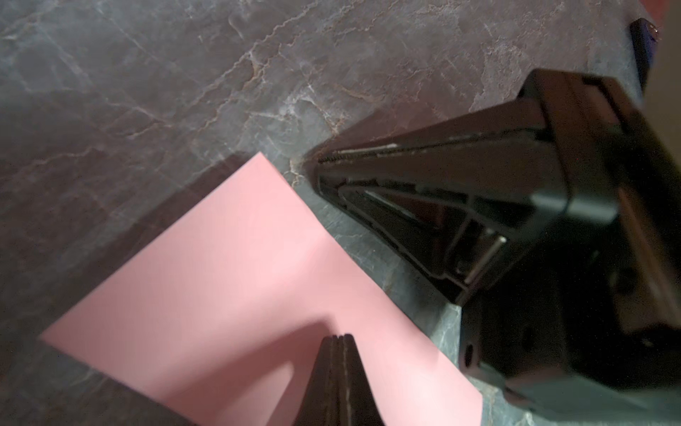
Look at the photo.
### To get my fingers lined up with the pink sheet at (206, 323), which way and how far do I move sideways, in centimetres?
left: 4.8

